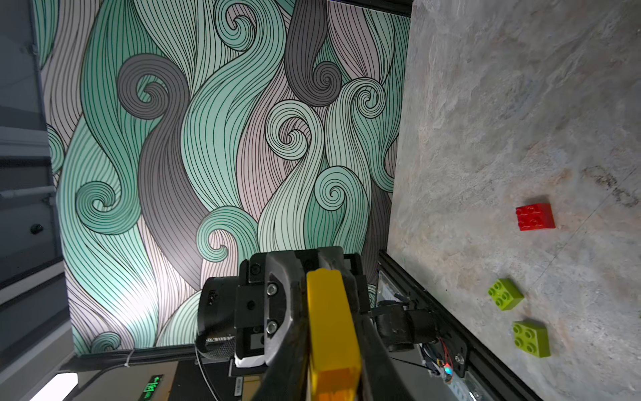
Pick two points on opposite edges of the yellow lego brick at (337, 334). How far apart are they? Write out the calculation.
Actual span: about 1.5 cm
Edges: (310, 335), (355, 334)
Span in pixels = sqrt((355 - 310)^2 + (335 - 334)^2) = 45 px
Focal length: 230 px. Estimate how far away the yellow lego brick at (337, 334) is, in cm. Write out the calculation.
Distance from the camera = focal length * actual span / span in pixels = 230 * 1.5 / 45 = 7.7 cm
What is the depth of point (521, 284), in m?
0.328
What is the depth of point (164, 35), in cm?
58.3
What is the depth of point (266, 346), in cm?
13.4
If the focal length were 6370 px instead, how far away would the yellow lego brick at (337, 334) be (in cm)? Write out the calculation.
Distance from the camera = focal length * actual span / span in pixels = 6370 * 1.5 / 45 = 212.3 cm
